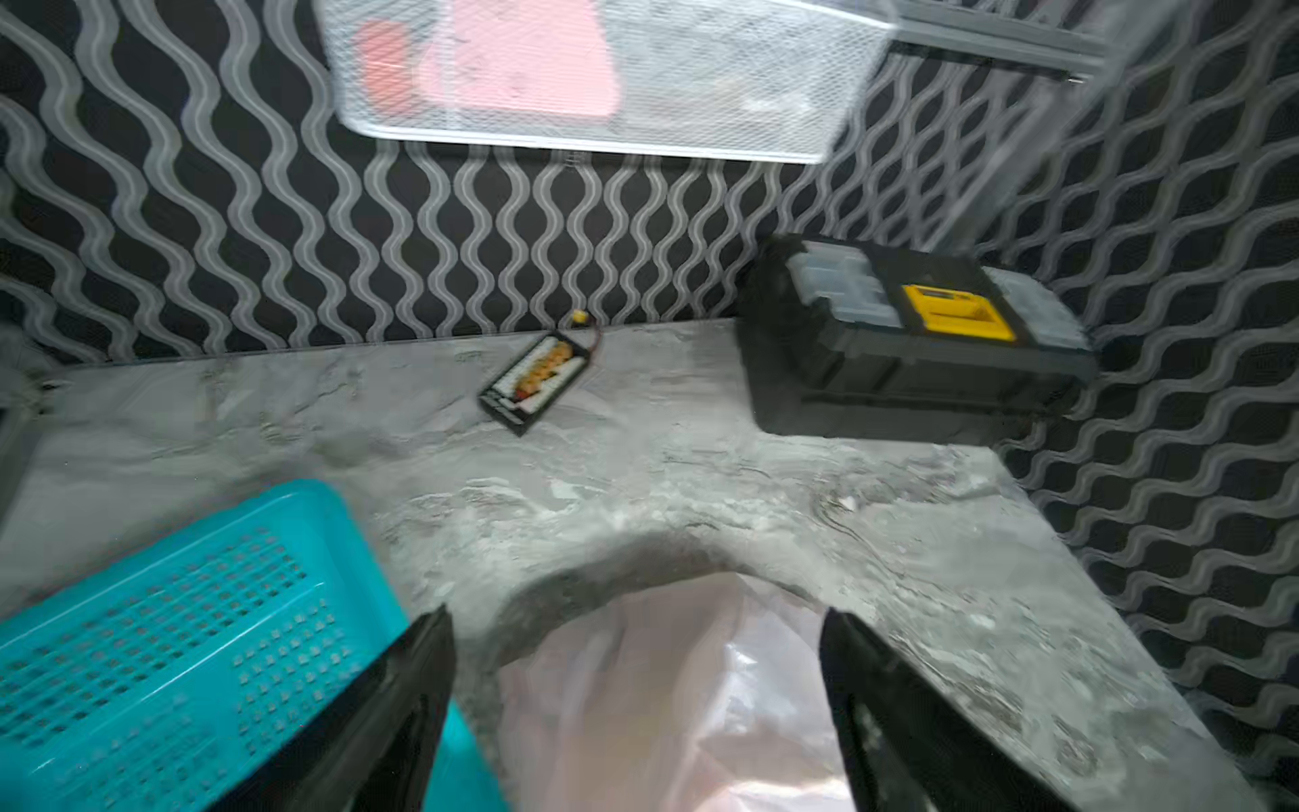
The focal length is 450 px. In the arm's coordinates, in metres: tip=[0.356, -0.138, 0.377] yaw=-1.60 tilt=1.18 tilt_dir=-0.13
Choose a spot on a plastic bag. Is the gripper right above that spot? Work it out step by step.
Plastic bag: at (733, 725)
Spot straight below the gripper: (540, 755)
Error right in the image ≈ 0.101 m
Error up in the image ≈ 0.005 m
Image right, in the arm's axes = (cos(yaw), sin(yaw)) = (cos(-1.60), sin(-1.60)) = (-0.029, -1.000)
Image up, in the arm's axes = (-sin(yaw), cos(yaw)) = (1.000, -0.029)
Move = error right × image right + error up × image up = 0.101 × (-0.029, -1.000) + 0.005 × (1.000, -0.029) = (0.002, -0.101) m
Goal = tip + move = (0.356, -0.138) + (0.002, -0.101) = (0.358, -0.239) m
Length of the move = √(0.002² + (-0.101)²) = 0.101 m
Lined up (within 0.02 m)? 0.101 ≥ 0.02, so no
